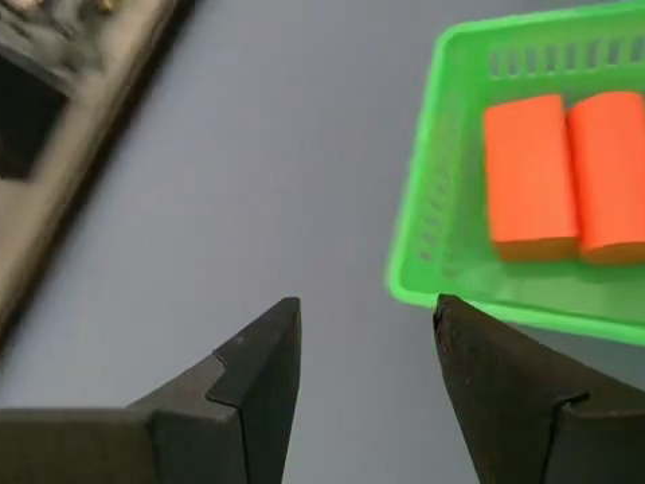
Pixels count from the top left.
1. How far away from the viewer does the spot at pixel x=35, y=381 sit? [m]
0.309
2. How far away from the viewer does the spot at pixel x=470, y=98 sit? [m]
0.190
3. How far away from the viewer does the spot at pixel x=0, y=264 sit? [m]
0.337
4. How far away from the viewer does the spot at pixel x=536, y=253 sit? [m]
0.172
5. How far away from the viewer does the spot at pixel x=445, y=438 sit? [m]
0.183
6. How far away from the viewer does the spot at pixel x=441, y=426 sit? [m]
0.185
